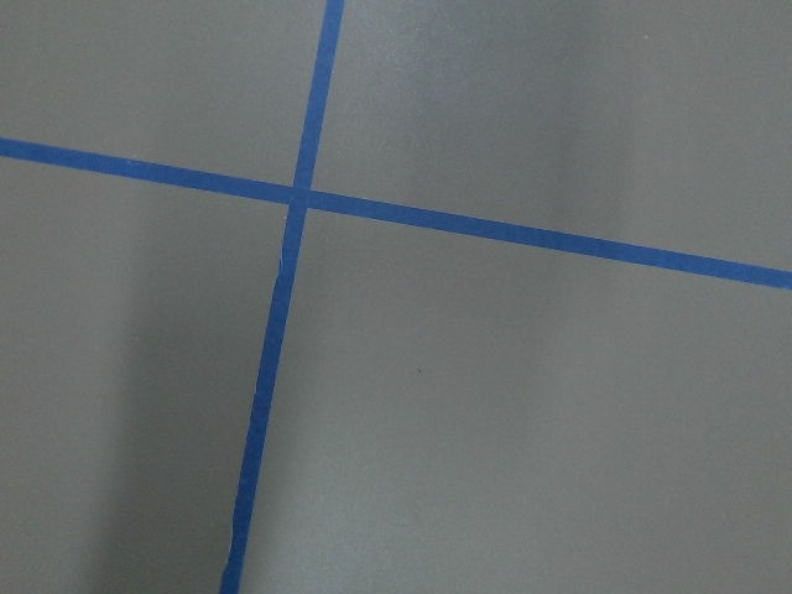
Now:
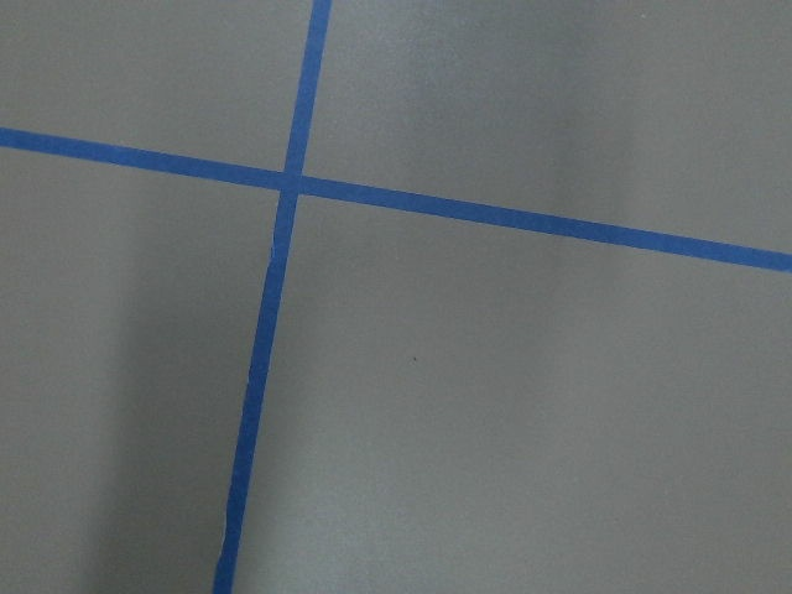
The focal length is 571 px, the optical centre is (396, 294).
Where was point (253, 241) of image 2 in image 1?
[261, 254]
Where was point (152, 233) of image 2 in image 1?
[163, 245]
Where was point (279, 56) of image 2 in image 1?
[289, 72]
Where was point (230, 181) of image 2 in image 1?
[240, 194]
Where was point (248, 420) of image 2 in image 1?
[255, 430]
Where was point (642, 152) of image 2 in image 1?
[644, 170]
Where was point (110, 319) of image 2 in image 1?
[120, 330]
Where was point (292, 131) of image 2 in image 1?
[301, 146]
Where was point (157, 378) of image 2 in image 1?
[166, 387]
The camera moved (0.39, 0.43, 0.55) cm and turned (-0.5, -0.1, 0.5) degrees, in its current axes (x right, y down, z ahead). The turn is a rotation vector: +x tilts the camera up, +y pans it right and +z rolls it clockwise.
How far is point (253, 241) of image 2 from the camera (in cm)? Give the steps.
Match in image 1: (261, 254)
Lens distortion: small
Without the rotation = (261, 254) rotated by (0.5, 0.1, -0.5) degrees = (262, 250)
Parallax in x = 262 − 253 = 9 px, too small to triangulate
Depth ≈ 31.4 cm
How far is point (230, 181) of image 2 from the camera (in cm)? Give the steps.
Match in image 1: (240, 194)
Lens distortion: small
Without the rotation = (240, 194) rotated by (0.5, 0.1, -0.5) degrees = (240, 190)
Parallax in x = 240 − 230 = 10 px
Pixels from centre = 240 − 396 = -156 px
Depth = (focal length × move right − pixels from centre × move ahead) ÷ parallax = (571 × 0.39 − (-156) × 0.55) ÷ 10 = (222.69 − (-85.8)) ÷ 10 = 308.49 ÷ 10 = 30.8 cm
